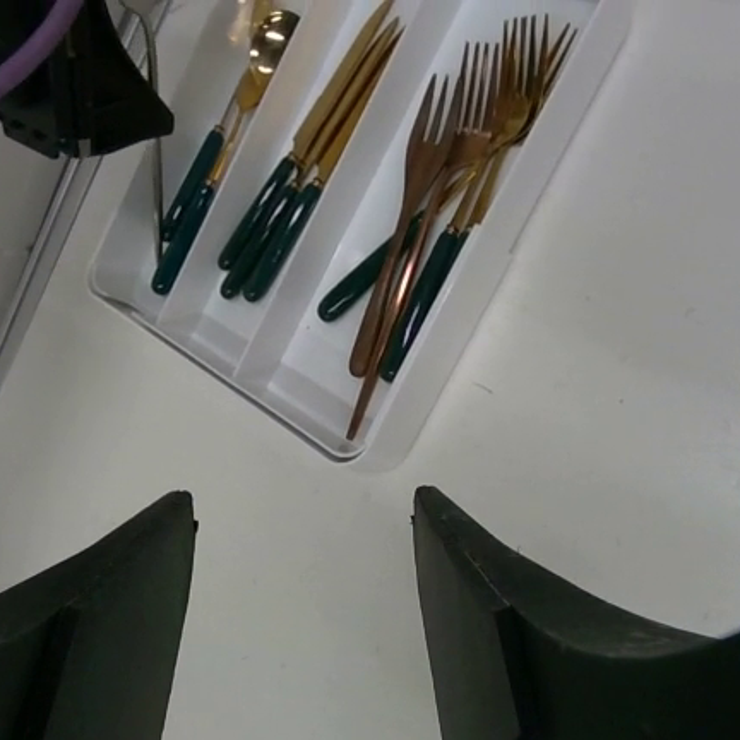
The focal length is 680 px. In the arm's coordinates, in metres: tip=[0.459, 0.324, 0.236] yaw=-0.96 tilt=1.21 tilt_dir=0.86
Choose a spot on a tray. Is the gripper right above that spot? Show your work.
Tray: pixel (268, 350)
Where the gripper would land: (553, 549)
Error right in the image ≈ -0.155 m
Error up in the image ≈ 0.126 m
Image right, in the arm's axes = (cos(yaw), sin(yaw)) = (cos(-0.96), sin(-0.96)) = (0.574, -0.819)
Image up, in the arm's axes = (-sin(yaw), cos(yaw)) = (0.819, 0.574)
Move = error right × image right + error up × image up = -0.155 × (0.574, -0.819) + 0.126 × (0.819, 0.574) = (0.014, 0.199) m
New position = tip + move = (0.459, 0.324) + (0.014, 0.199) = (0.473, 0.523) m
Length of the move = √(0.014² + 0.199²) = 0.199 m
Lined up (within 0.02 m)? 0.199 ≥ 0.02, so no
